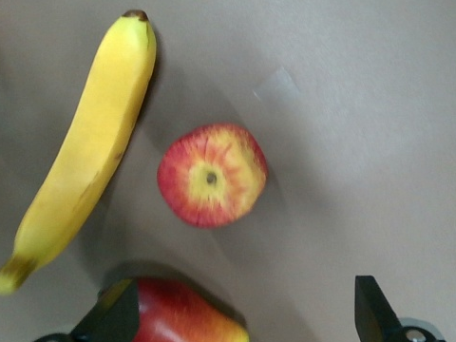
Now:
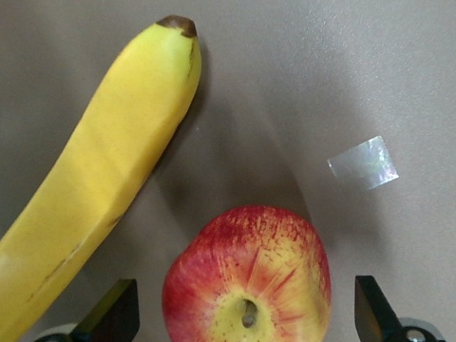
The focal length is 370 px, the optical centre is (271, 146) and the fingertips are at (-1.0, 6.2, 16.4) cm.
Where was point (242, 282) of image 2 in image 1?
[201, 156]
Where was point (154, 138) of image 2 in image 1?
[134, 90]
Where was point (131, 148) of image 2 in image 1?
[121, 99]
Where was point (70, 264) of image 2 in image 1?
[95, 187]
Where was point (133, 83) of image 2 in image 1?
[114, 56]
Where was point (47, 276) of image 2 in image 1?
[81, 195]
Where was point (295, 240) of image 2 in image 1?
[231, 132]
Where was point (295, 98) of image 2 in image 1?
[223, 53]
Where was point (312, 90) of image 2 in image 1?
[233, 46]
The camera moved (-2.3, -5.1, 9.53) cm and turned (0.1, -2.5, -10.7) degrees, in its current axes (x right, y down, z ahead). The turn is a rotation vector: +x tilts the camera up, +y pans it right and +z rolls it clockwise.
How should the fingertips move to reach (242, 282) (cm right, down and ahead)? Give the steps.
In image 1: (201, 156)
Lens distortion: small
Corrected for the turn = (201, 156) rotated by (-0.1, 2.5, 10.7) degrees = (217, 145)
Disparity in y = 145 - 282 = -137 px
Pixels from centre = 145 - 146 = -1 px
Depth = (focal length * move down - pixels from centre * move ahead) / disparity = (370 * (-5.1) - (-1) * 9.53) / (-137) = (-1887 - (-9.53)) / (-137) = -1877.47 / (-137) = 13.7 cm
Right of the camera = (x - centre x) * depth / focal length = (242 - 271) * 13.7 / 370 = -1.1 cm
Down from the camera = (y - centre y) * depth / focal length = (282 - 146) * 13.7 / 370 = 5.0 cm
From the fingertips = (right, down, depth) - fingertips = (-1.1, 5.0, 13.7) - (-1.0, 6.2, 16.4) = (-0.1, -1.2, -2.7) cm
Would the fingertips close on that exact spot? maybe
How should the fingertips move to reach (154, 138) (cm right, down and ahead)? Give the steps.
In image 1: (134, 90)
Lens distortion: small
Corrected for the turn = (134, 90) rotated by (-0.1, 2.5, 10.7) degrees = (164, 69)
Disparity in y = 69 - 138 = -69 px
Pixels from centre = 69 - 146 = -77 px
Depth = (focal length * move down - pixels from centre * move ahead) / disparity = (370 * (-5.1) - (-77) * 9.53) / (-69) = (-1887 - (-733.81)) / (-69) = -1153.19 / (-69) = 16.7 cm
Right of the camera = (x - centre x) * depth / focal length = (154 - 271) * 16.7 / 370 = -5.3 cm
Down from the camera = (y - centre y) * depth / focal length = (138 - 146) * 16.7 / 370 = -0.4 cm
From the fingertips = (right, down, depth) - fingertips = (-5.3, -0.4, 16.7) - (-1.0, 6.2, 16.4) = (-4.3, -6.6, 0.3) cm
Would the fingertips close on that exact spot? no
